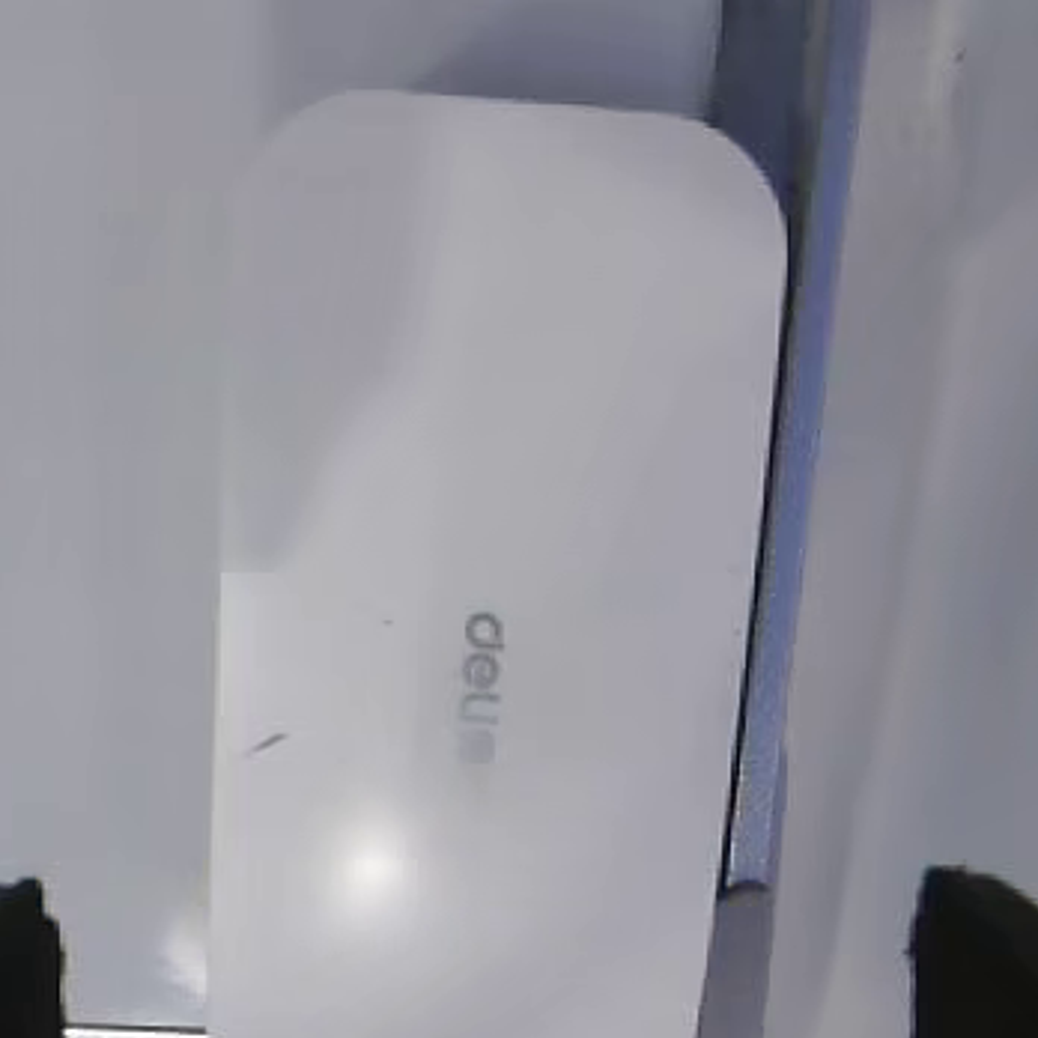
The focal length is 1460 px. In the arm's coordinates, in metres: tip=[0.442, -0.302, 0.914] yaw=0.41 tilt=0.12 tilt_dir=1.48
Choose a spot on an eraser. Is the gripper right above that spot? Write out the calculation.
Eraser: pixel (490, 598)
Going straight down, the gripper lands at: (447, 733)
Offset right in the image ≈ 0.006 m
Offset up in the image ≈ 0.016 m
Image right, in the arm's axes = (cos(yaw), sin(yaw)) = (cos(0.41), sin(0.41)) = (0.917, 0.399)
Image up, in the arm's axes = (-sin(yaw), cos(yaw)) = (-0.399, 0.917)
Move = offset right * image right + offset up * image up = 0.006 * (0.917, 0.399) + 0.016 * (-0.399, 0.917) = (-0.001, 0.017) m
Goal = tip + move = (0.442, -0.302) + (-0.001, 0.017) = (0.441, -0.285) m
Distance to move = sqrt((-0.001)^2 + 0.017^2) = 0.017 m
Lined up (within 0.02 m)? 0.017 < 0.02, so yes
